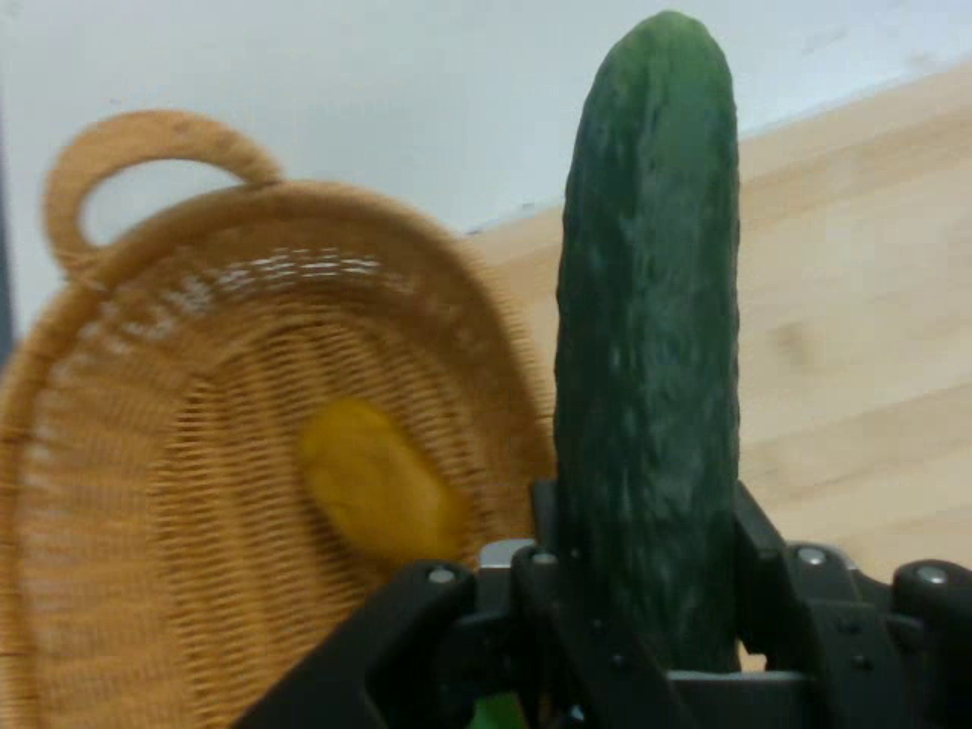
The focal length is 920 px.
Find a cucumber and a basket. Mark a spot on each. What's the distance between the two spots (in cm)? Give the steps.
Cucumber: at (650, 334), depth ≈ 14.6 cm
Basket: at (169, 501), depth ≈ 44.7 cm
Difference in the image plane ≈ 19.4 cm
Depth difference = 44.7 − 14.6 = 30.1 cm
Total distance = √(difference in the image plane² + depth difference²) = √(19.4² + 30.1²) = 35.8 cm
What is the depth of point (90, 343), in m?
0.436
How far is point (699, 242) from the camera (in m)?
0.148
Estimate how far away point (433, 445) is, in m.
0.434
